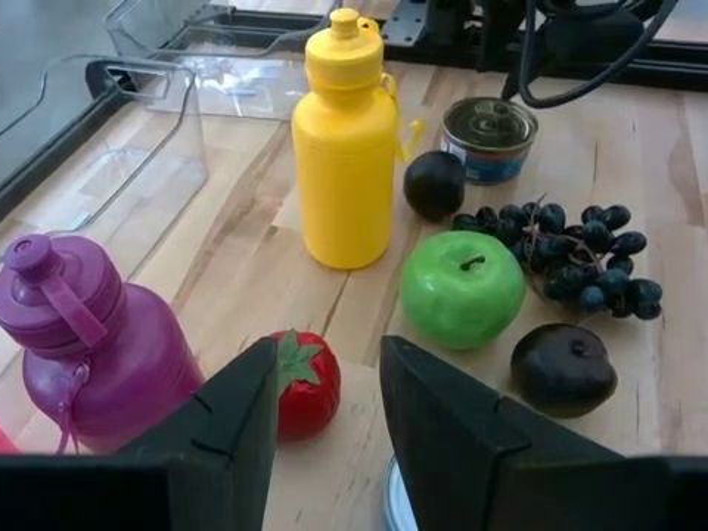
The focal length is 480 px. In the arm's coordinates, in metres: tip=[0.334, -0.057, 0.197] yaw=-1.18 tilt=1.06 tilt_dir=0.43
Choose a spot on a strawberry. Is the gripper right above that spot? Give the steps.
Strawberry: at (307, 384)
Going straight down, the gripper lands: below the picture
Gap right in the picture ≈ -0.012 m
Gap up in the picture ≈ 0.072 m
Picture right, in the arm's axes = (cos(yaw), sin(yaw)) = (cos(-1.18), sin(-1.18)) = (0.381, -0.925)
Picture up, in the arm's axes = (-sin(yaw), cos(yaw)) = (0.925, 0.381)
Move = gap right × picture right + gap up × picture up = -0.012 × (0.381, -0.925) + 0.072 × (0.925, 0.381) = (0.062, 0.039) m
Goal = tip + move = (0.334, -0.057) + (0.062, 0.039) = (0.396, -0.018) m
Distance to move = √(0.062² + 0.039²) = 0.073 m
Lined up (within 0.02 m)? 0.073 ≥ 0.02, so no
